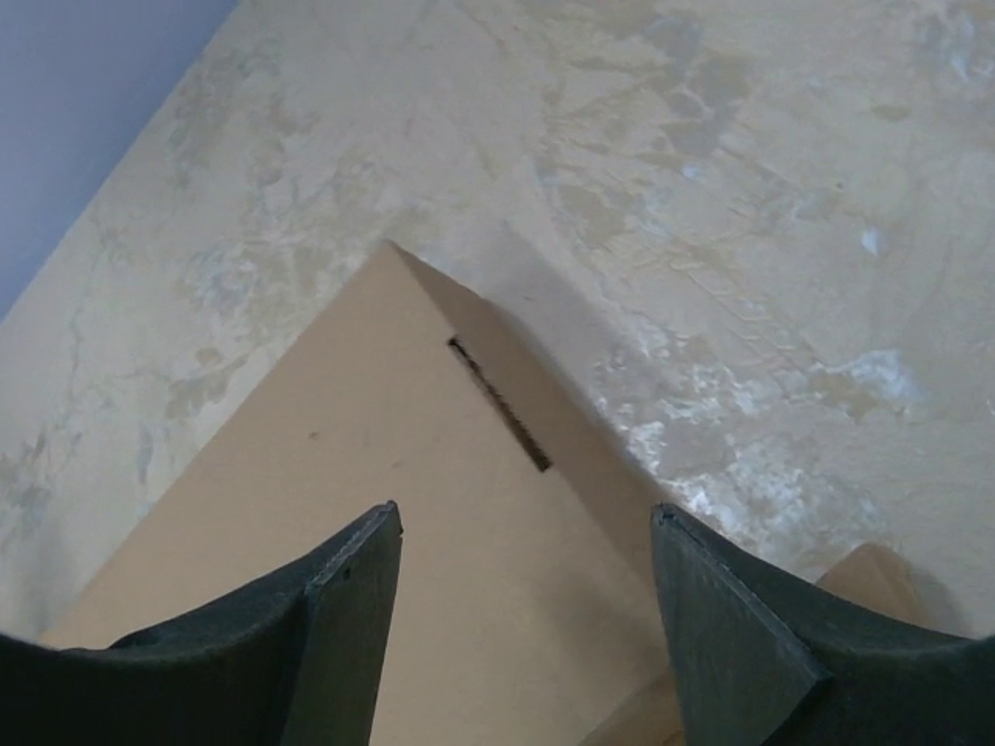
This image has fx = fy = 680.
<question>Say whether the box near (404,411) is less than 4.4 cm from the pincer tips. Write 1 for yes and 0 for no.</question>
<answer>0</answer>
